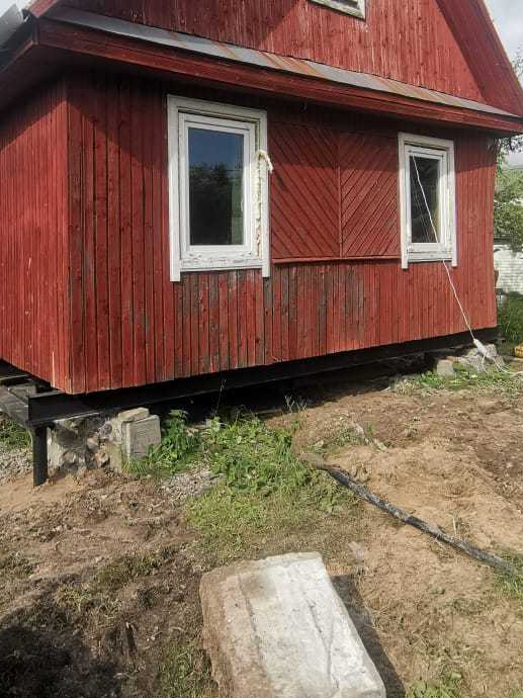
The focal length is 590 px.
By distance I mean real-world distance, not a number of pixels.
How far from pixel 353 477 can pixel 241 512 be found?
104cm

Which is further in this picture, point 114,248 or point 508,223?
point 508,223

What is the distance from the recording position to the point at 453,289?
8.81m

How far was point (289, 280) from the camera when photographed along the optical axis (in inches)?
261

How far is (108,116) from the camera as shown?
501 centimetres

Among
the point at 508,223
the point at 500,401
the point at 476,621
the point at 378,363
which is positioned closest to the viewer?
the point at 476,621

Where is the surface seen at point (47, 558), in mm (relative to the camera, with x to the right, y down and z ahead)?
(-1451, 1388, 4121)

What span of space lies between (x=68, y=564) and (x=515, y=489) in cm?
333

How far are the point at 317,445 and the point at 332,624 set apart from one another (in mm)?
2971

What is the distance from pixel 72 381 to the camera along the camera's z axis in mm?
5131

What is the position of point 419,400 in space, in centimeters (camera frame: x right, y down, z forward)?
(186, 56, 749)

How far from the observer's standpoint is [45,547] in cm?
429

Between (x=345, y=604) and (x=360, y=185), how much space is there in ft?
16.7

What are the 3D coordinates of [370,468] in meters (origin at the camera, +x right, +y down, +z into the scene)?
(0.88, 0.95, 5.23)

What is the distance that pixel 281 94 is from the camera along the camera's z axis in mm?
5915

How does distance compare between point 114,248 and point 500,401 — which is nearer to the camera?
point 114,248

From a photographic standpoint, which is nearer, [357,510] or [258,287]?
[357,510]

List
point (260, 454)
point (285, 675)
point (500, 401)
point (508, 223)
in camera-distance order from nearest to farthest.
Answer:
point (285, 675) → point (260, 454) → point (500, 401) → point (508, 223)

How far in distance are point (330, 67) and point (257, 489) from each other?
4940 millimetres

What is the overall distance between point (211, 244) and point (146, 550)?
118 inches

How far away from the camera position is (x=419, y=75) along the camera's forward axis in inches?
319

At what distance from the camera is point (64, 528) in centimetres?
458

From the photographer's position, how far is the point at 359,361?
25.6ft
